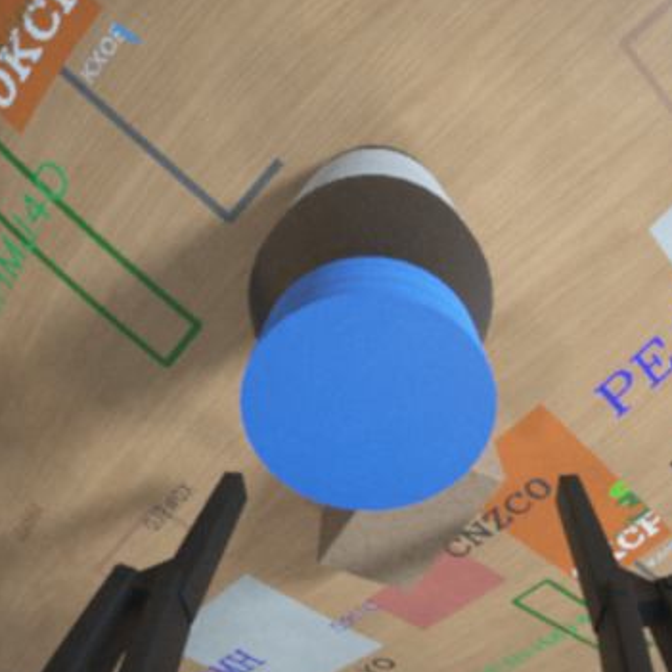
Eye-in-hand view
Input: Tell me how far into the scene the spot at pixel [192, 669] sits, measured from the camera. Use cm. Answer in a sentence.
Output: It's roughly 27.7 centimetres from the lens.
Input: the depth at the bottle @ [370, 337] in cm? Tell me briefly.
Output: Around 5.8 centimetres.
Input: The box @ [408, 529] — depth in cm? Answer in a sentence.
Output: That's 17.7 centimetres.
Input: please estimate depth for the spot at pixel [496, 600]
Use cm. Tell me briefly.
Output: Depth: 23.3 centimetres.
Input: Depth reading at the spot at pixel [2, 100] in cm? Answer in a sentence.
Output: That's 15.1 centimetres.
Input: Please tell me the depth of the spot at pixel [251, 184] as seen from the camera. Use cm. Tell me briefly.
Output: Around 16.0 centimetres.
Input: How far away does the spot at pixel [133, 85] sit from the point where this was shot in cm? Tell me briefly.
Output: Depth: 14.8 centimetres.
